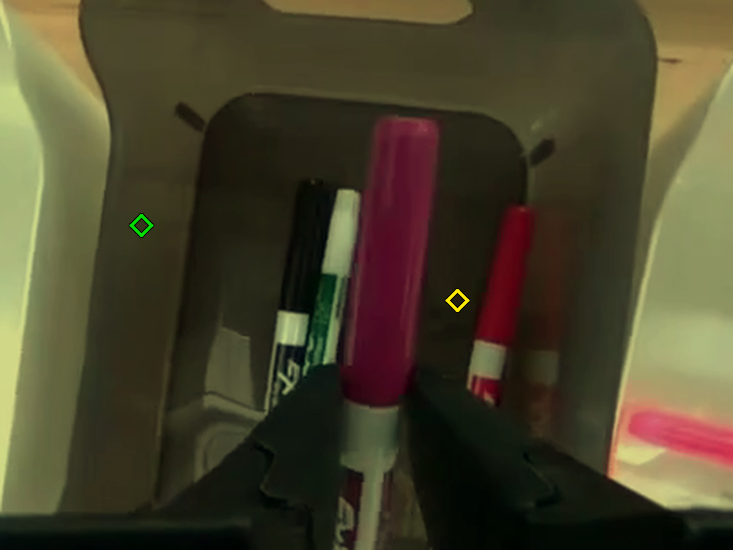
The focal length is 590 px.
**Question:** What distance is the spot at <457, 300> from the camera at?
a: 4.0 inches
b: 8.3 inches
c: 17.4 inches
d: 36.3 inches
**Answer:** b

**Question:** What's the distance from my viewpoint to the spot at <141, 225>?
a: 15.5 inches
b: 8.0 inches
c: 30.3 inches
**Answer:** b

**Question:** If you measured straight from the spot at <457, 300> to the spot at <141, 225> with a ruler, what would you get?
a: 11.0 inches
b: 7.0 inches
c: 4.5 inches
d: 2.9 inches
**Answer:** c

